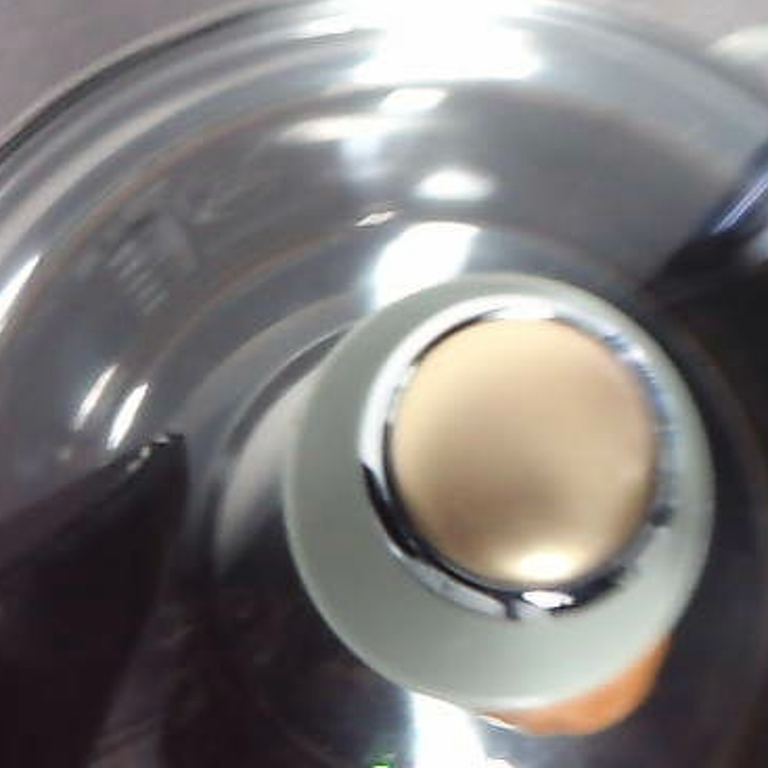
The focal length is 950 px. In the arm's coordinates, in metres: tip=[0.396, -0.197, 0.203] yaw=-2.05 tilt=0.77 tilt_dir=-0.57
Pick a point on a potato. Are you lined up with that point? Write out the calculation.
Potato: at (595, 716)
Where the gripper would land if it went straight down: (502, 458)
Gap right in the picture: about 0.018 m
Gap up in the picture: about -0.033 m
Picture right, in the arm's axes = (cos(yaw), sin(yaw)) = (cos(-2.05), sin(-2.05)) = (-0.461, -0.887)
Picture up, in the arm's axes = (-sin(yaw), cos(yaw)) = (0.887, -0.461)
Move = gap right * picture right + gap up * picture up = 0.018 * (-0.461, -0.887) + (-0.033) * (0.887, -0.461) = (-0.038, -0.001) m
Goal = tip + move = (0.396, -0.197) + (-0.038, -0.001) = (0.358, -0.198) m
Distance to move = sqrt((-0.038)^2 + (-0.001)^2) = 0.038 m
Lined up (within 0.02 m)? 0.038 >= 0.02, so no
